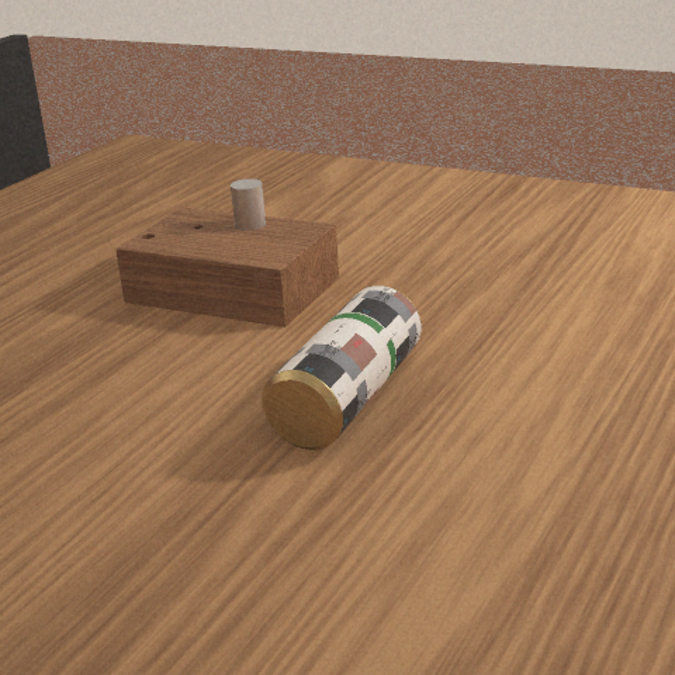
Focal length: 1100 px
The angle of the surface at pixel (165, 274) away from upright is 0°.
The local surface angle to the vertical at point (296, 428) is 0°.
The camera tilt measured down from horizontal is 27°.
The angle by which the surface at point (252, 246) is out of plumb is 90°.
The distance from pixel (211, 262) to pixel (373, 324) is 172 mm.
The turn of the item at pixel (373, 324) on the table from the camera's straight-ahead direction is 27°.
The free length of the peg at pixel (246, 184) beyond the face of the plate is 34 mm.
